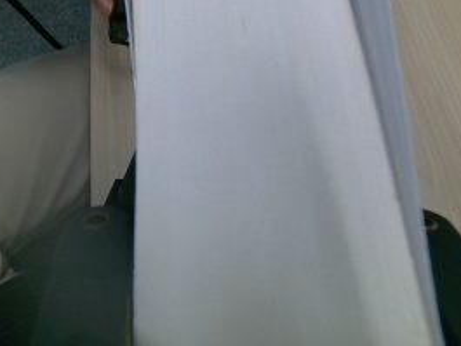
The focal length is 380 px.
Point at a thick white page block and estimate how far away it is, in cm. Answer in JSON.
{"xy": [273, 263], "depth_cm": 6.4}
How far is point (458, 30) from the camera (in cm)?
33.6
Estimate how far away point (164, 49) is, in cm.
7.8
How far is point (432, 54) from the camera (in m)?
0.33
